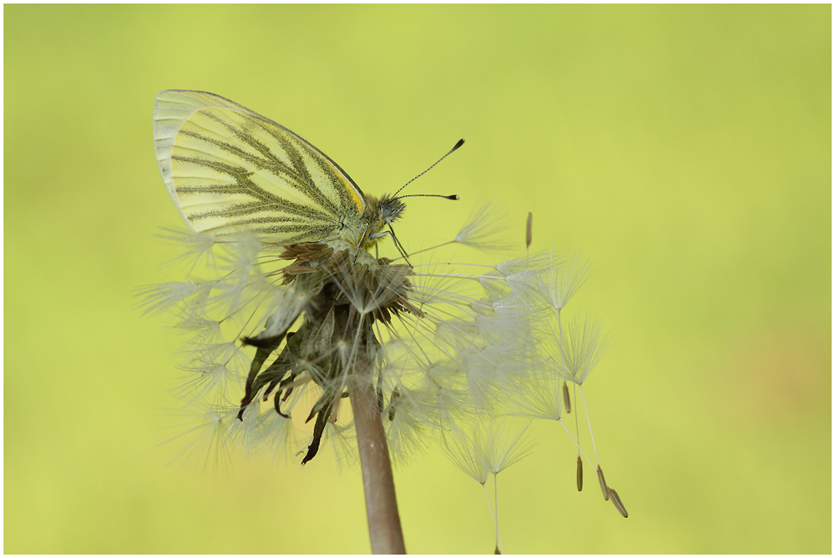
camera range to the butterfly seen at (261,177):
8.8 centimeters.
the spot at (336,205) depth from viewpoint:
8.8 centimeters.
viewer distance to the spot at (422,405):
8.5 centimeters.
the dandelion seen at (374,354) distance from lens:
8.1 centimeters.
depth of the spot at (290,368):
7.8 centimeters.
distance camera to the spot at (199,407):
8.6 centimeters.
